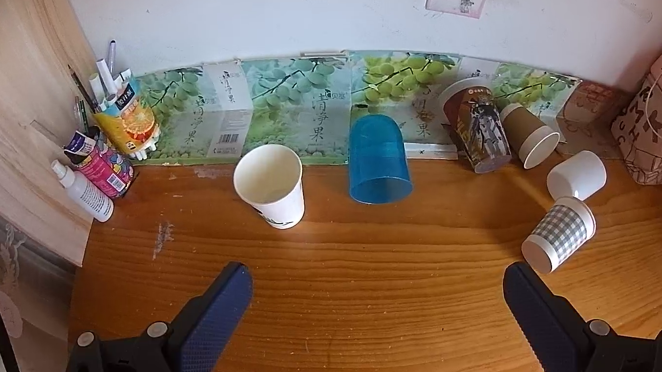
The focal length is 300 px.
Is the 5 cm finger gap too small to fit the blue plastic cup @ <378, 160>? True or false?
True

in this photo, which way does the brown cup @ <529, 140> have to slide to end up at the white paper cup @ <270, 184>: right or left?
Left

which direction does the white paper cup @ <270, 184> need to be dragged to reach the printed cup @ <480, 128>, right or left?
Right

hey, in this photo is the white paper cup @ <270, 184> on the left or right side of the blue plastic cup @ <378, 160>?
Left

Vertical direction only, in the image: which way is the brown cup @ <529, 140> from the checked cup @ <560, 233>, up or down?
Up

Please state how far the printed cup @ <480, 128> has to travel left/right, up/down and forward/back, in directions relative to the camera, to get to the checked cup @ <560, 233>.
8.0 cm to the right, then 12.8 cm down, then 7.1 cm back

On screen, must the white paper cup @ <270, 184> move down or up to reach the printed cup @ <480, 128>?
Up

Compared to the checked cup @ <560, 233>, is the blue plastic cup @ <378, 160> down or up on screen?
Up

